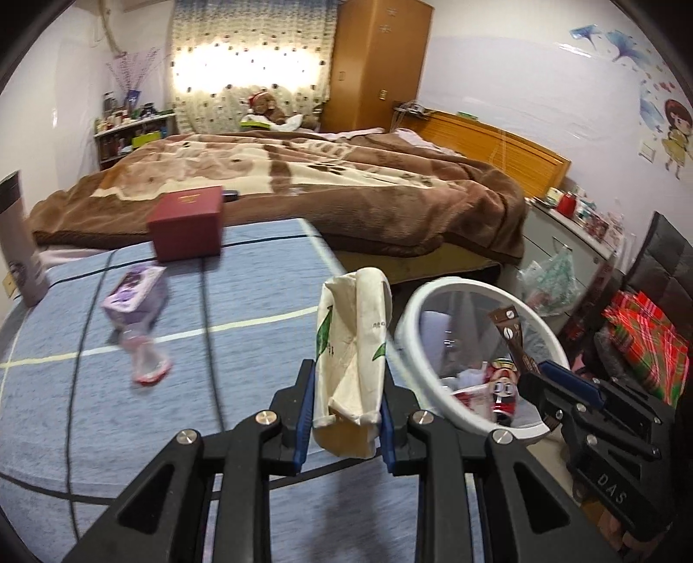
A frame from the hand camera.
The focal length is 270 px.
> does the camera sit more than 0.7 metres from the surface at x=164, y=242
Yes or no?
No
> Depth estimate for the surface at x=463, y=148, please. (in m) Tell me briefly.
1.383 metres.
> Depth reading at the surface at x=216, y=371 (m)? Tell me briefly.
Approximately 0.203 metres.
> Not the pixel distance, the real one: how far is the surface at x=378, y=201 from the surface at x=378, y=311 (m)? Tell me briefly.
~0.616 metres
